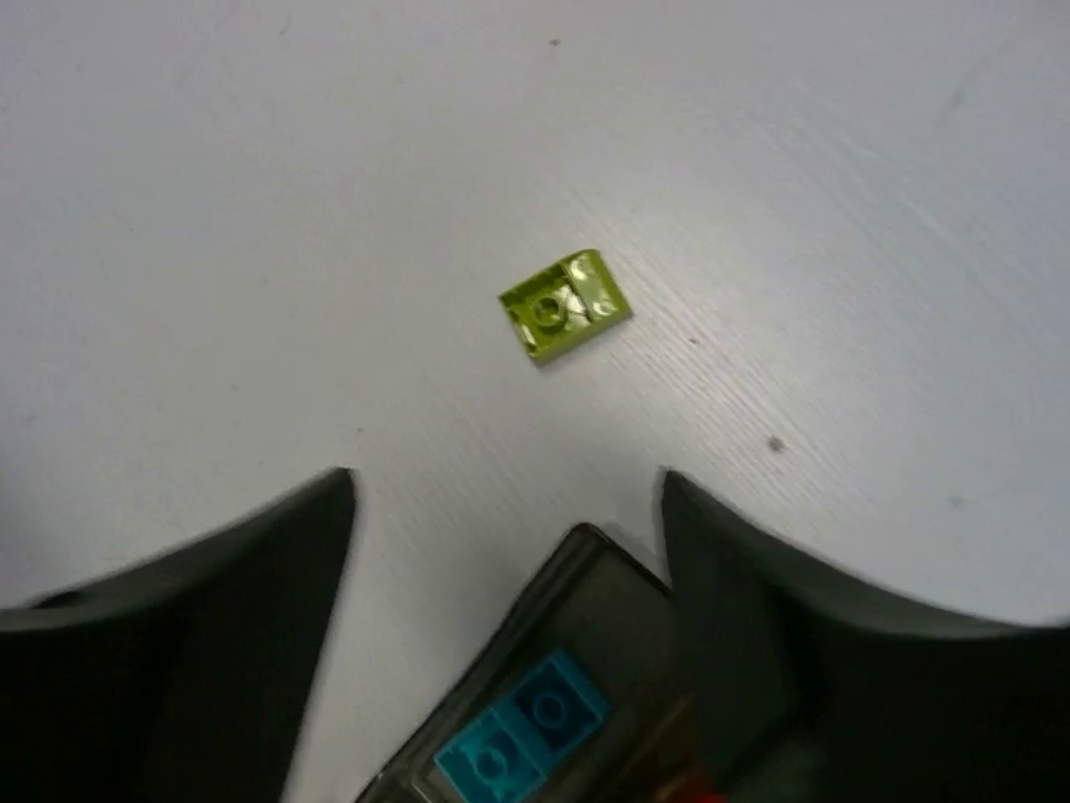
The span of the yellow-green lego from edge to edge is 4.5 cm.
